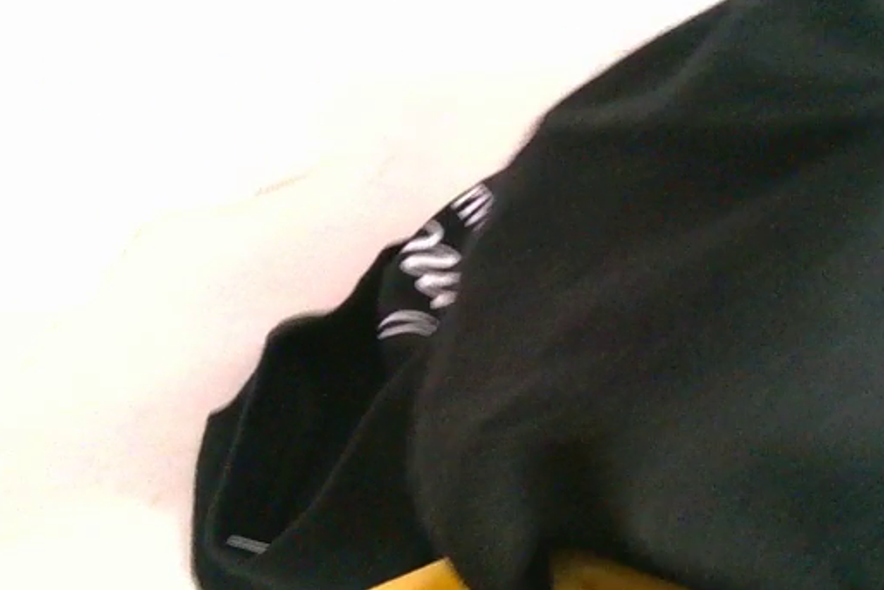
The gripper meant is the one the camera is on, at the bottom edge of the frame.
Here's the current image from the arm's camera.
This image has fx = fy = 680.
- In which lateral direction, left or right, does the black cloth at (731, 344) sit relative to the gripper?
= right
- Before grasping, in my camera's picture, do I need to go up or down to point straight at the black cloth?
= up
